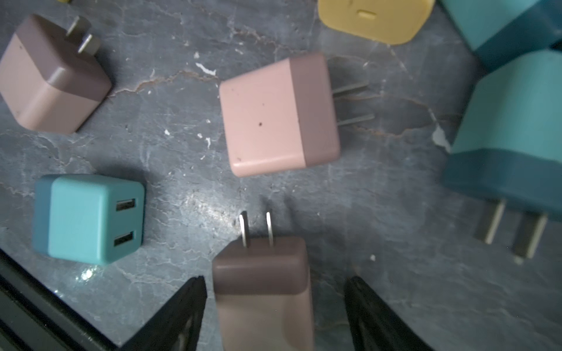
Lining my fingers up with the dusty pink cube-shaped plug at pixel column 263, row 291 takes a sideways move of 0.2 inches to the left.
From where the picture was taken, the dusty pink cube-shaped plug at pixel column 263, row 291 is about 3.2 inches away.
